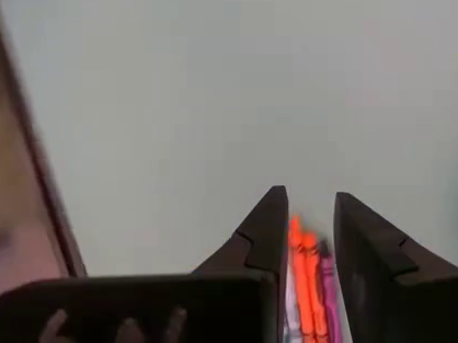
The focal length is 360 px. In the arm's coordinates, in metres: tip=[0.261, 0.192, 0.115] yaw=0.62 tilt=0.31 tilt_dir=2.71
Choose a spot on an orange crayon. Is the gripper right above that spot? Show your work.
Orange crayon: at (302, 259)
Where the gripper would land: (324, 169)
Gap right in the picture ≈ -0.011 m
Gap up in the picture ≈ -0.048 m
Picture right, in the arm's axes = (cos(yaw), sin(yaw)) = (cos(0.62), sin(0.62)) = (0.814, 0.581)
Picture up, in the arm's axes = (-sin(yaw), cos(yaw)) = (-0.581, 0.814)
Move = gap right × picture right + gap up × picture up = -0.011 × (0.814, 0.581) + (-0.048) × (-0.581, 0.814) = (0.019, -0.045) m
Goal = tip + move = (0.261, 0.192) + (0.019, -0.045) = (0.280, 0.147) m
Distance to move = √(0.019² + (-0.045)²) = 0.049 m
Lined up (within 0.02 m)? 0.049 ≥ 0.02, so no
